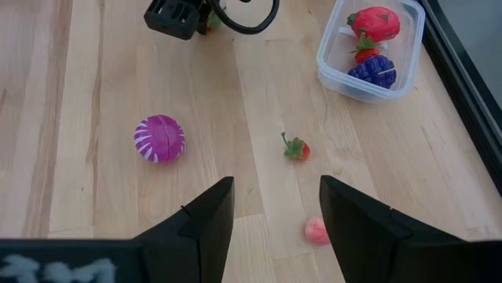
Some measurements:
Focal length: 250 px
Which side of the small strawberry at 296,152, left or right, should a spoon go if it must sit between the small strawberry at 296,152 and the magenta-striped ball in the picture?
left
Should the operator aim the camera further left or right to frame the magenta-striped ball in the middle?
left
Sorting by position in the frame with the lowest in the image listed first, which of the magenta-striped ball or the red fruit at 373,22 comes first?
the magenta-striped ball
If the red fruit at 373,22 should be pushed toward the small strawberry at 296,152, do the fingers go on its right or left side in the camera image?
right
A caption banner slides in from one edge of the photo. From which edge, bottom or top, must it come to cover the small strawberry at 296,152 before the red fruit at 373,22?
bottom
